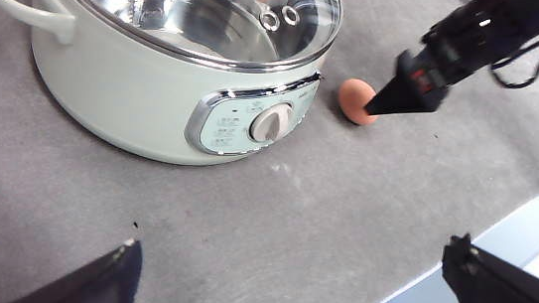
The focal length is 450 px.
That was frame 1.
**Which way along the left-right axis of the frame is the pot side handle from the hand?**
left

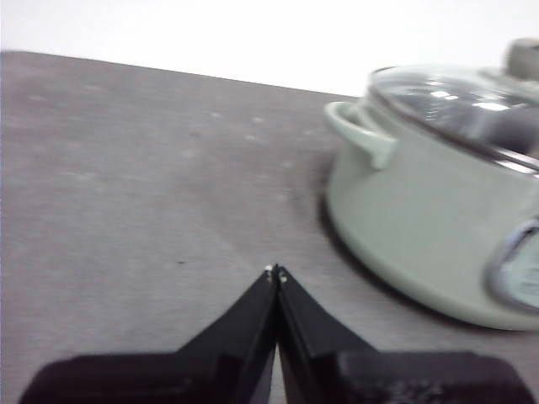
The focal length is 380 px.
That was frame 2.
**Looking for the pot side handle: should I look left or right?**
right

